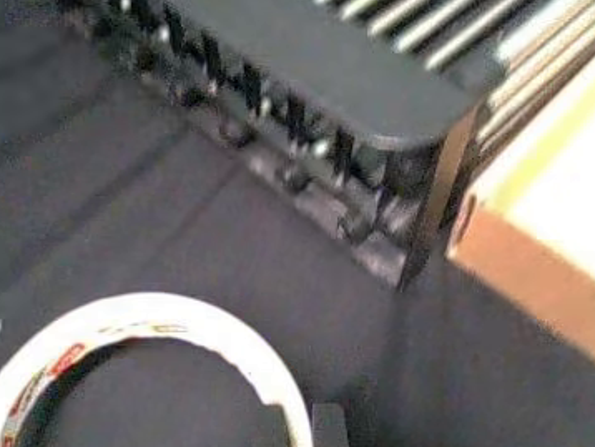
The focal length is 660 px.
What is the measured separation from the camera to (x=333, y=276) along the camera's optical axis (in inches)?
9.27

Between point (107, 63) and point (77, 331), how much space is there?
0.154m

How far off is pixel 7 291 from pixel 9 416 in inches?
2.50

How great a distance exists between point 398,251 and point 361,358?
0.038 meters

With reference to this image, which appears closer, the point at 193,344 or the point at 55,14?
the point at 193,344

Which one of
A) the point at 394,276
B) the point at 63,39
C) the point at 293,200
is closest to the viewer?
the point at 394,276

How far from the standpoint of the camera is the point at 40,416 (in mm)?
207

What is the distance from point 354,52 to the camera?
0.565 ft

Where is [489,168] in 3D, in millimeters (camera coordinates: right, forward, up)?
(62, 212, 18)

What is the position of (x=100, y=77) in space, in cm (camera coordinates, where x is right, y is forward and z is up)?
(-9.1, 29.7, 6.7)

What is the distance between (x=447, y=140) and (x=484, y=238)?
66 millimetres

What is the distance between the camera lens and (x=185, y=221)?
0.250 metres

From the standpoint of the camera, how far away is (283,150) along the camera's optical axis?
0.245 m

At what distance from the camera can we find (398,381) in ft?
0.697

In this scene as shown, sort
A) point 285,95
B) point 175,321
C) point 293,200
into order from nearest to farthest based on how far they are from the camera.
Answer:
1. point 175,321
2. point 293,200
3. point 285,95

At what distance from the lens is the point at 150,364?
0.712 feet

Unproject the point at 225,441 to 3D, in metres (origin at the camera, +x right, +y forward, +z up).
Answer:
(-0.023, 0.202, -0.068)

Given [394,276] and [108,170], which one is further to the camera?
[108,170]

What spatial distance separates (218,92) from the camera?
0.260 m

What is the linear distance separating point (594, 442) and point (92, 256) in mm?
180

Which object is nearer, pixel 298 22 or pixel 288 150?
pixel 298 22

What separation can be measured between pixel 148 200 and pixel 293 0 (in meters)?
0.106

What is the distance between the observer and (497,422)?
205mm
